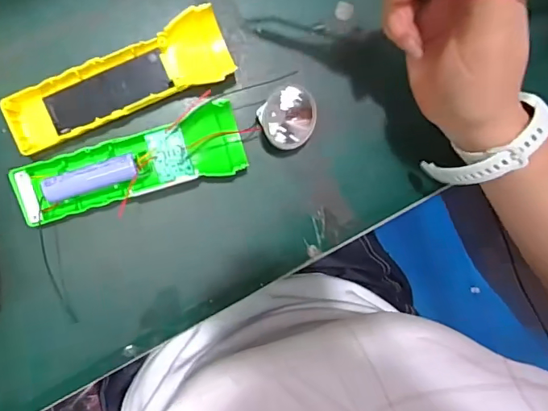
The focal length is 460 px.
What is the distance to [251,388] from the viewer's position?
277mm

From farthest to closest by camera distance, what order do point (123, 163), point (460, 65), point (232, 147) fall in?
point (232, 147), point (123, 163), point (460, 65)

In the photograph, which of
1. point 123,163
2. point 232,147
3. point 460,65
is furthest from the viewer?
point 232,147

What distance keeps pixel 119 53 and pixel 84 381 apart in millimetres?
245

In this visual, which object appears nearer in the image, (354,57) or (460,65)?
(460,65)

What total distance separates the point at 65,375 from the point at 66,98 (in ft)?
0.682

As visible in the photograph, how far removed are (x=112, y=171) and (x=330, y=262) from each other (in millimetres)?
263

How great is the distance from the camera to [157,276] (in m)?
0.346

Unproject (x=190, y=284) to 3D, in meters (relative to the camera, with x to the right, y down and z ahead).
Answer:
(-0.064, 0.060, 0.349)

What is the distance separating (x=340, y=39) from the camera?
35.5 cm

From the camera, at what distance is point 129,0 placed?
0.337 metres

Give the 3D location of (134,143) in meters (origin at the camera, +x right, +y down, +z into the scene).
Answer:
(-0.098, -0.043, 0.317)

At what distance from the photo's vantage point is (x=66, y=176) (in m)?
0.306

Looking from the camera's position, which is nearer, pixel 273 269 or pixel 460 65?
pixel 460 65

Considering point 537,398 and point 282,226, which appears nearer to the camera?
point 537,398

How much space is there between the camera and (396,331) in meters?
0.302

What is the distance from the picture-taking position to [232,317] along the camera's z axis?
0.429 m

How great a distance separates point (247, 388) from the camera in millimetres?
277

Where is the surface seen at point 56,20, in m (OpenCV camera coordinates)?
(-0.161, -0.137, 0.330)

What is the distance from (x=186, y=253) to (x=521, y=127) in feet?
0.776

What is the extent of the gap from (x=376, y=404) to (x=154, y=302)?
0.578ft

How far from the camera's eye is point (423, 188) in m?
0.374

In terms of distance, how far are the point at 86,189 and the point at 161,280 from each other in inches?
3.51
